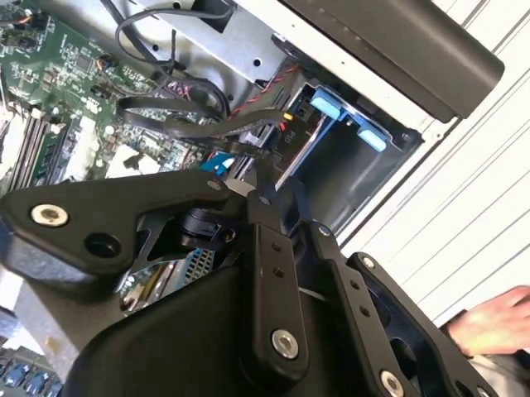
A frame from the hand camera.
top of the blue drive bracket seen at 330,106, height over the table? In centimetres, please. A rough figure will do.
15 cm.
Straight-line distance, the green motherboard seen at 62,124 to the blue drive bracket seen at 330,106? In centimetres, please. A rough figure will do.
28 cm.
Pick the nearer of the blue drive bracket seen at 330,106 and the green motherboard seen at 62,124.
The blue drive bracket.
